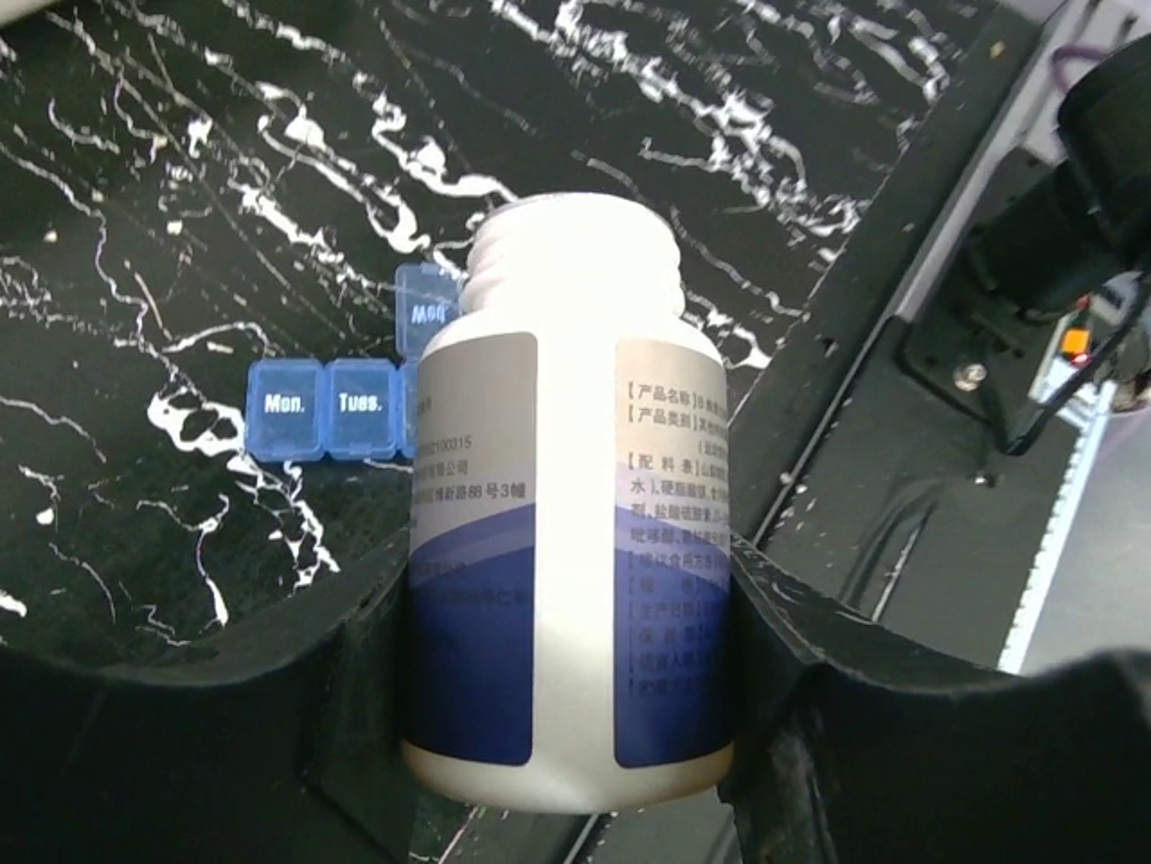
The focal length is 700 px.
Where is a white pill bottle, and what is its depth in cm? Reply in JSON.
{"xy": [569, 684], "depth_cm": 8.4}
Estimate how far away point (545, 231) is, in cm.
9.9
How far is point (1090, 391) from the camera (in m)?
0.39
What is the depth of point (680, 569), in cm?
9.1
